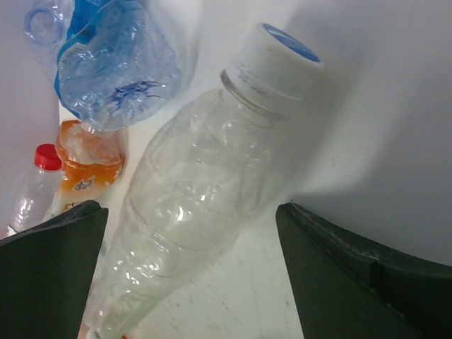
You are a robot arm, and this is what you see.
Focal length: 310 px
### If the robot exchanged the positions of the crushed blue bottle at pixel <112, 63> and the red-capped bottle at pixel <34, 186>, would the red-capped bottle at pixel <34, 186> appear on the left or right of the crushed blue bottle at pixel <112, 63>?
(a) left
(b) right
b

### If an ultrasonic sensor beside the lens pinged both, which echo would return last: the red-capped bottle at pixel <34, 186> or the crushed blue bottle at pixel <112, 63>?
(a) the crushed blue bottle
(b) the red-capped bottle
b

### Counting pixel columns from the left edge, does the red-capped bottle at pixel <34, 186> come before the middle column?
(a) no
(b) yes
b

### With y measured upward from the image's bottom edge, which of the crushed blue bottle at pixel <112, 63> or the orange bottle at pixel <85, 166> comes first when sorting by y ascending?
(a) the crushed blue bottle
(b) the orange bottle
b

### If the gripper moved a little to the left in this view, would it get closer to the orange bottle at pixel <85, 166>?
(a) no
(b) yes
b

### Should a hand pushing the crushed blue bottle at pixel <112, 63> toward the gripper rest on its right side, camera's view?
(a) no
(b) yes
a

